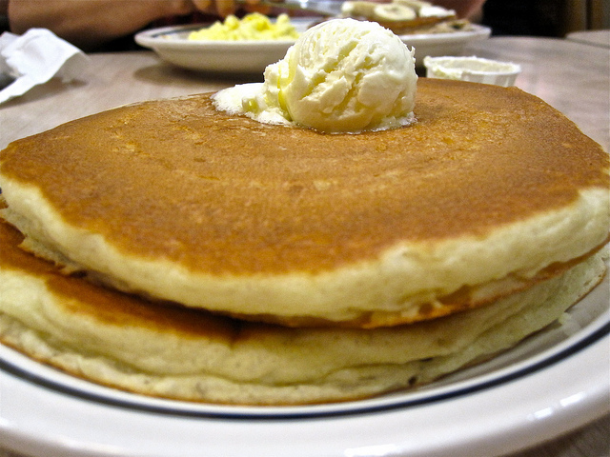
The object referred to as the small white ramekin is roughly 56 mm long.
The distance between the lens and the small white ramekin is 465 mm.
